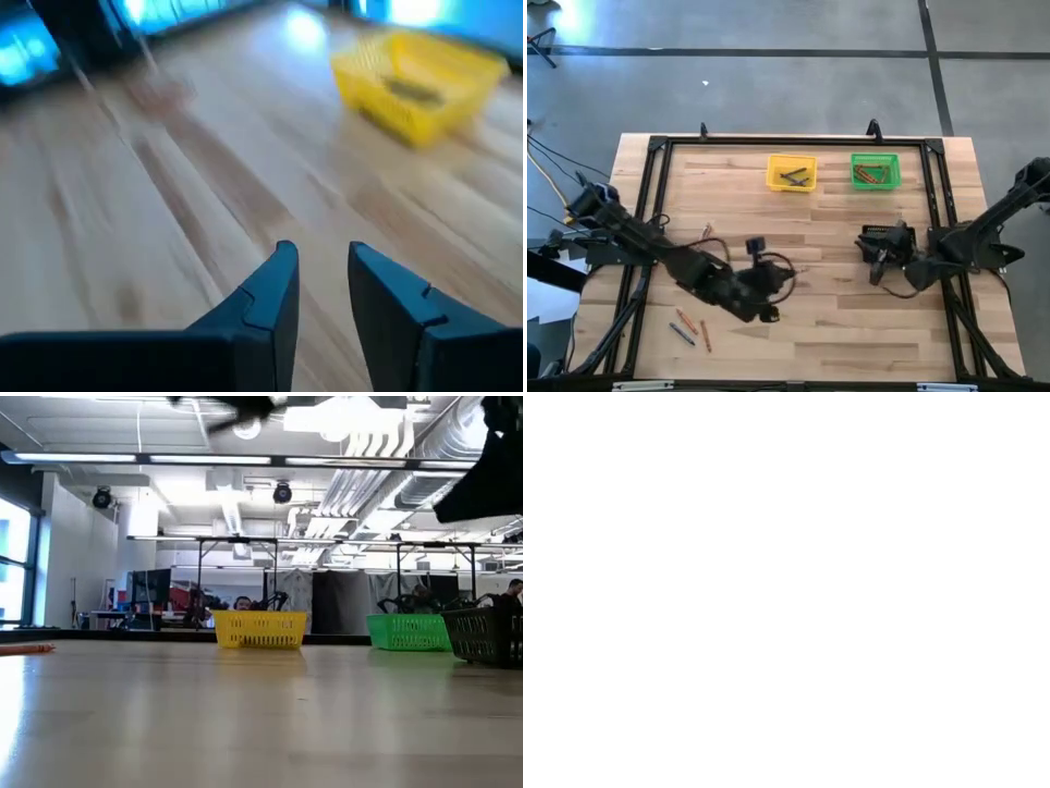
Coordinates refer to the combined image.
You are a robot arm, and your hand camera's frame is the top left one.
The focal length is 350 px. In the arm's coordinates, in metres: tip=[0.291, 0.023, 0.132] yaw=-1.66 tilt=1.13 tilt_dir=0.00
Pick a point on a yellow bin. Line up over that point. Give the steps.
Yellow bin: at (419, 81)
Going straight down, the gripper lands at: (353, 391)
Offset right in the image ≈ 0.116 m
Offset up in the image ≈ 0.334 m
Image right, in the arm's axes = (cos(yaw), sin(yaw)) = (cos(-1.66), sin(-1.66)) = (-0.089, -0.996)
Image up, in the arm's axes = (-sin(yaw), cos(yaw)) = (0.996, -0.089)
Move = offset right × image right + offset up × image up = 0.116 × (-0.089, -0.996) + 0.334 × (0.996, -0.089) = (0.322, -0.145) m
Goal = tip + move = (0.291, 0.023) + (0.322, -0.145) = (0.613, -0.122) m
Distance to move = √(0.322² + (-0.145)²) = 0.353 m
Lined up before moving (within 0.02 m)? 0.353 ≥ 0.02, so no
